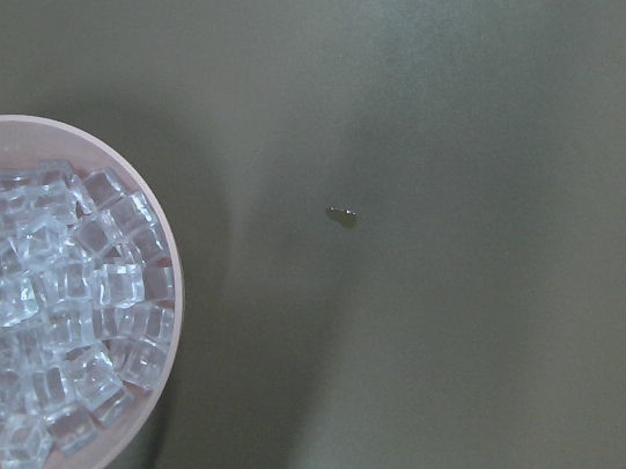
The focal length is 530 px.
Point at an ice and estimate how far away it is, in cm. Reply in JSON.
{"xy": [72, 426], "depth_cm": 30.3}
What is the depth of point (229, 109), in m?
0.381
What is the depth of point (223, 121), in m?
0.380
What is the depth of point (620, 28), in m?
0.366
